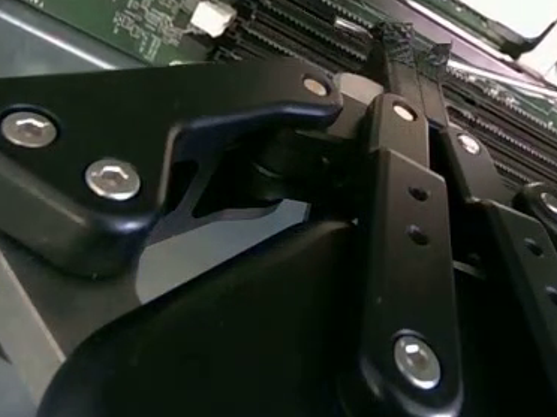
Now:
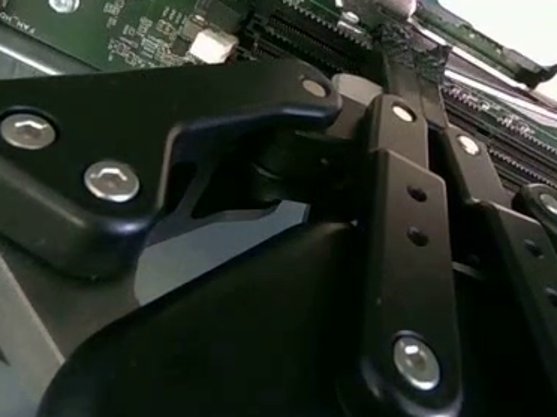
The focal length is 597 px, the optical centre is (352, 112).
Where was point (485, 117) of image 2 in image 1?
[472, 88]
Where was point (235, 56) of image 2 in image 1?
[234, 26]
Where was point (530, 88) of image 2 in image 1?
[514, 60]
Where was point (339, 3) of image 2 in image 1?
out of view
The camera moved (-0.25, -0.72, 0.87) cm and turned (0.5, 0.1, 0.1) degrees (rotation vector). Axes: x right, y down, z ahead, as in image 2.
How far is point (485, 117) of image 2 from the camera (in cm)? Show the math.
In image 1: (472, 88)
Lens distortion: small
With the camera's turn undone = (472, 88) rotated by (-0.5, -0.1, -0.1) degrees = (471, 93)
Parallax in y = 93 − 117 = -24 px
Pixels from centre = 93 − 112 = -19 px
Depth = (focal length × move down − pixels from centre × move ahead) / parallax = (597 × (-0.72) − (-19) × 0.87) / (-24) = (-429.84 − (-16.53)) / (-24) = -413.31 / (-24) = 17.2 cm
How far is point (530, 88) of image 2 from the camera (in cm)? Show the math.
In image 1: (514, 60)
Lens distortion: small
With the camera's turn undone = (514, 60) rotated by (-0.5, -0.1, -0.1) degrees = (513, 65)
Parallax in y = 65 − 88 = -23 px
Pixels from centre = 65 − 112 = -47 px
Depth = (focal length × move down − pixels from centre × move ahead) / parallax = (597 × (-0.72) − (-47) × 0.87) / (-23) = (-429.84 − (-40.89)) / (-23) = -388.95 / (-23) = 16.9 cm
